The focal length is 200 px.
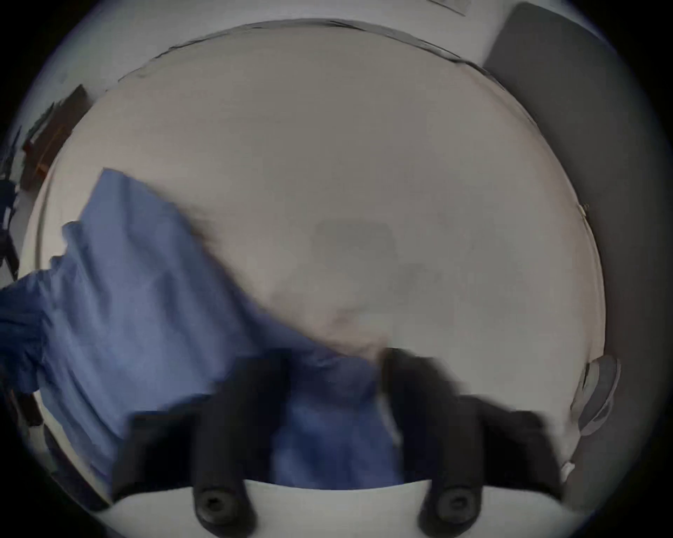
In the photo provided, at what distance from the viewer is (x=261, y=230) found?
0.116 m

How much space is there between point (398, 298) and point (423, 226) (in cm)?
5.1

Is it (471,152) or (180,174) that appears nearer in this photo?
(180,174)

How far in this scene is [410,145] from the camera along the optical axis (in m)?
0.141

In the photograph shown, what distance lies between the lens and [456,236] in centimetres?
12.4

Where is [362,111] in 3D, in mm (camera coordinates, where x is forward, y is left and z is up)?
(148, -25, 149)

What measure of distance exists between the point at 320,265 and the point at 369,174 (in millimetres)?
73

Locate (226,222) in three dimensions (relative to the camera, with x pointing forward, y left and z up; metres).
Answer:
(0.116, 0.072, 0.031)

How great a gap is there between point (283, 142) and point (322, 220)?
75 millimetres

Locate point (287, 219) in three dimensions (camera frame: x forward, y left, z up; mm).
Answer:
(117, 30, 30)

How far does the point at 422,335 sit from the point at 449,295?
31mm

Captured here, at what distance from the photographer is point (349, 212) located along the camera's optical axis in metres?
0.120

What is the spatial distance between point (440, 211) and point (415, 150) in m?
0.060

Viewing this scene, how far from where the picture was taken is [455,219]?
12.7cm

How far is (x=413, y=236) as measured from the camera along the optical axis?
0.394ft

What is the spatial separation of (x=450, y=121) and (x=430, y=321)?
225 millimetres

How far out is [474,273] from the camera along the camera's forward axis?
11.9cm

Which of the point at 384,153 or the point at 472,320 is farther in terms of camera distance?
the point at 384,153

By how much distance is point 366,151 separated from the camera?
134mm

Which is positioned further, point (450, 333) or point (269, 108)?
point (269, 108)

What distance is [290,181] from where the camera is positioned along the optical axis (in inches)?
4.77
